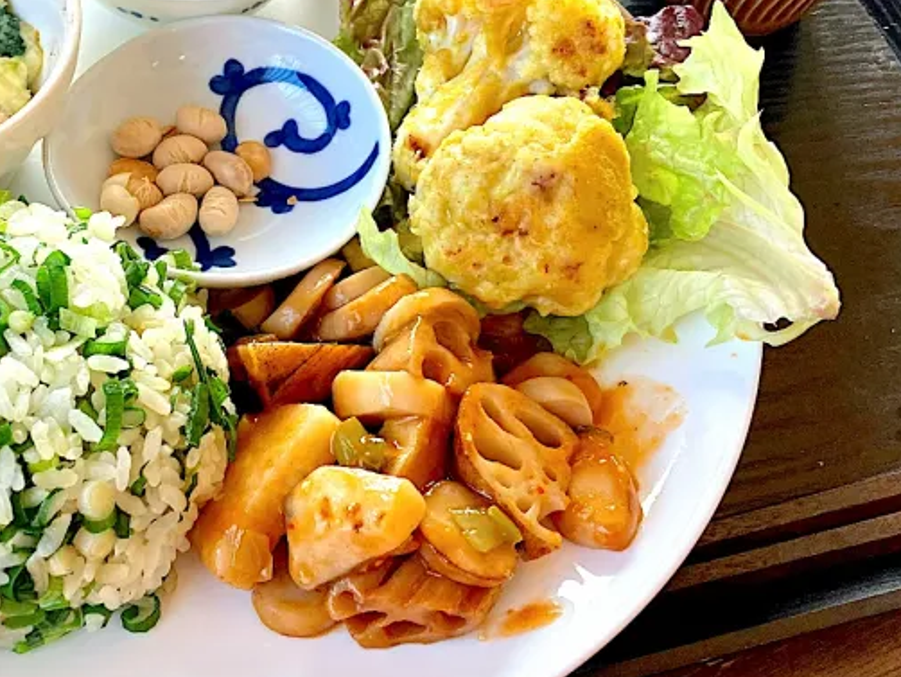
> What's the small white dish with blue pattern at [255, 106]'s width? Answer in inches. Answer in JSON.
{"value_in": 3.2}
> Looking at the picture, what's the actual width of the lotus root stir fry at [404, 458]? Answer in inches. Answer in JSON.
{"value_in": 3.3}
